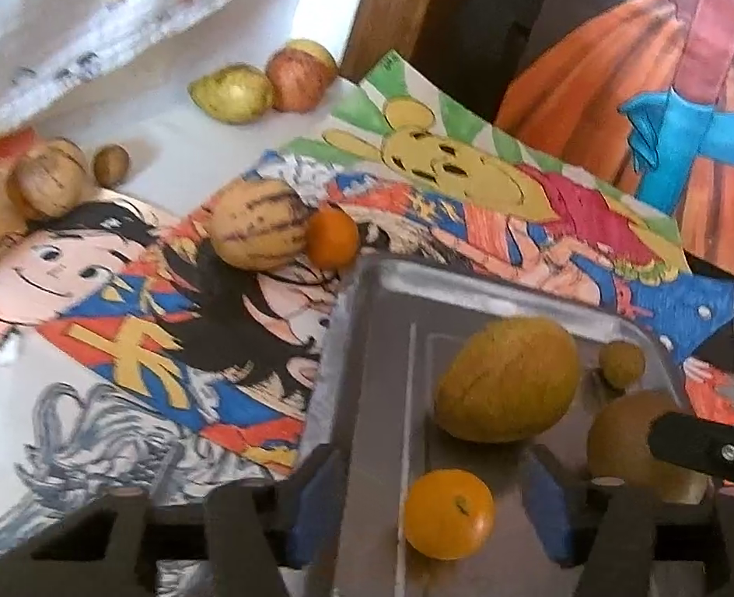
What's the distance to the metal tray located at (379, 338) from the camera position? 28.7 centimetres.
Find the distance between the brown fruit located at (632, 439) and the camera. 21.3 centimetres.
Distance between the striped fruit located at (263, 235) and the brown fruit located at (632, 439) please 19.4 centimetres.
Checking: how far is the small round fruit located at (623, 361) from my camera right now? 29.2 centimetres.
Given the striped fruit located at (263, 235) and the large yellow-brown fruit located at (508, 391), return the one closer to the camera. The large yellow-brown fruit.
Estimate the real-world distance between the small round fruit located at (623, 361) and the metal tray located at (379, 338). 13.4 centimetres.
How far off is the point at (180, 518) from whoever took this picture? 8.9 centimetres.
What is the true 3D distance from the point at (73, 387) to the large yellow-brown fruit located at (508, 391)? 17.2 centimetres.
